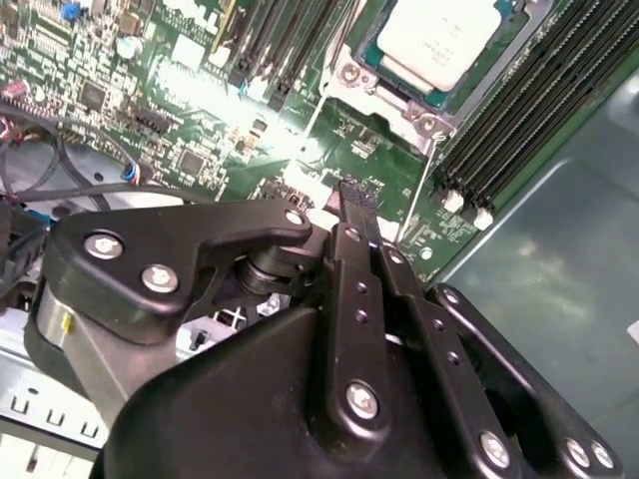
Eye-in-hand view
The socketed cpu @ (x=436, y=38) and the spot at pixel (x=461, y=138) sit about 5 cm from each other.
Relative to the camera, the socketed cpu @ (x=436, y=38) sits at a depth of 17 cm.
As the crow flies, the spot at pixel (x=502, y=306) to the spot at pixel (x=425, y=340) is 18 cm.
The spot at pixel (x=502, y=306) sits 24 cm from the camera.
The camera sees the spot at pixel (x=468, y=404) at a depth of 7 cm.
